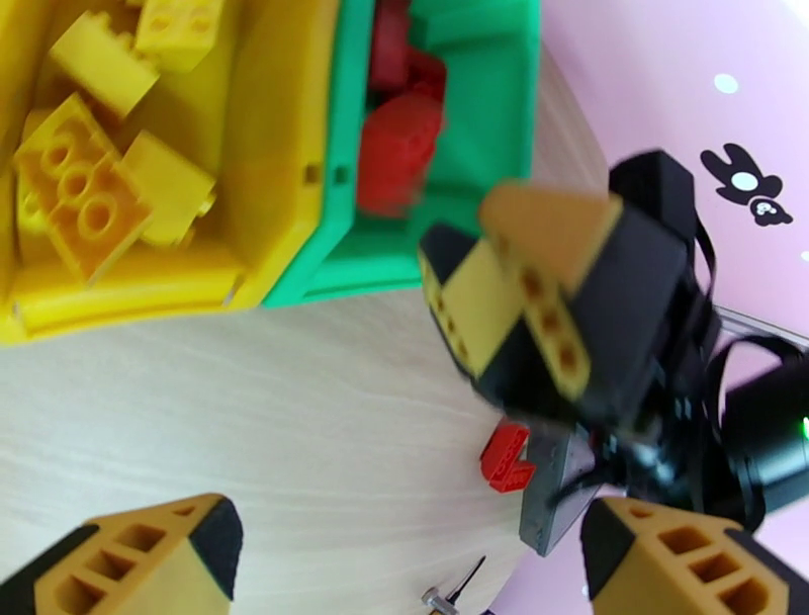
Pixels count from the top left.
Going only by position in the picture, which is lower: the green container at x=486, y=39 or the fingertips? The fingertips.
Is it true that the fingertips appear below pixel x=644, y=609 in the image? No.
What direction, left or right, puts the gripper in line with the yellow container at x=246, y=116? Left.
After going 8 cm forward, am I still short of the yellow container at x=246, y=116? Yes.
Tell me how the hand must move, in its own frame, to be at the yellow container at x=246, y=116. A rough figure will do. Left: 7 cm, up: 9 cm, forward: 11 cm.
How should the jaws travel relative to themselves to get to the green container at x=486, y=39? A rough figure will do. Right: 4 cm, up: 13 cm, forward: 18 cm.
